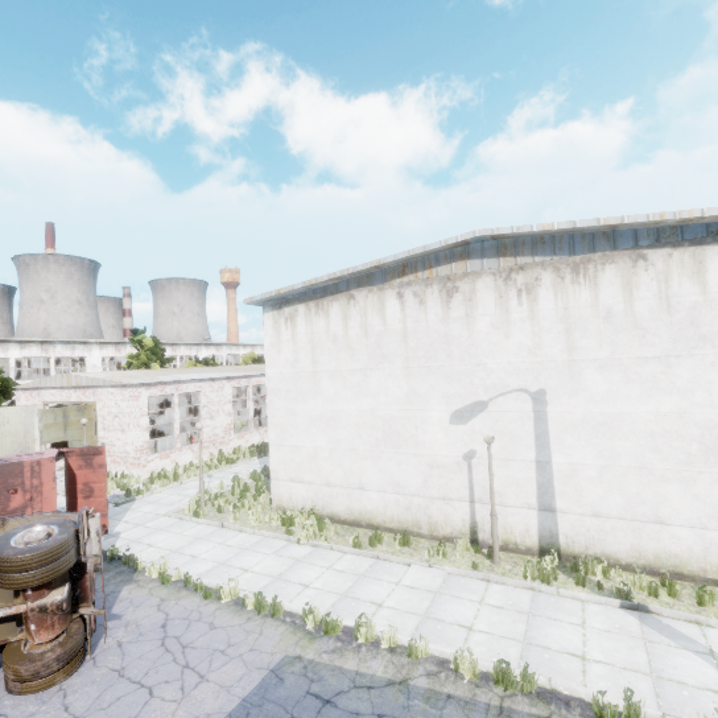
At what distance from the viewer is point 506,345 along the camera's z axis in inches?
475

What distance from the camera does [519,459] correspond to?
12.0 metres

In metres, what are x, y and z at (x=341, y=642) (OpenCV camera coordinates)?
(-0.37, 5.63, 8.52)

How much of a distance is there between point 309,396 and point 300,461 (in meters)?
2.40

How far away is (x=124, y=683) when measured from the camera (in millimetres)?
7542

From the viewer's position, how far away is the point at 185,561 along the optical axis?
40.1 ft

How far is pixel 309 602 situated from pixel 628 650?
251 inches

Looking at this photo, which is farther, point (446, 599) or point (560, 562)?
point (560, 562)

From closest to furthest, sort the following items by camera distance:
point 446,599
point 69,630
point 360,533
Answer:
point 69,630
point 446,599
point 360,533

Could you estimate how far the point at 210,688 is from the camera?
7.38 m

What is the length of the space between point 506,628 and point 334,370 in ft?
28.2

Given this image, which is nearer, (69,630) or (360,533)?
(69,630)

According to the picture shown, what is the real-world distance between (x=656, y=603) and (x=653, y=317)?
21.0 feet

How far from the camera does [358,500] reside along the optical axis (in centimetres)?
1428

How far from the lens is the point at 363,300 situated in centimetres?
1405

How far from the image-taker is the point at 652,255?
1052cm

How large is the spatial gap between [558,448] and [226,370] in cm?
2521

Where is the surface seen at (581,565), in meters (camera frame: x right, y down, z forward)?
(5.25, 4.89, 10.39)

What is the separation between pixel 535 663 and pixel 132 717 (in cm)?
690

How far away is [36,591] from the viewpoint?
7.54 metres

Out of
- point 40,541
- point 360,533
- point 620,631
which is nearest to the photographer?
point 40,541

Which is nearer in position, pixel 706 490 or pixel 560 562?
pixel 706 490

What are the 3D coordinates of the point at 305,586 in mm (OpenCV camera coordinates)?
(-1360, 5700, 10652)
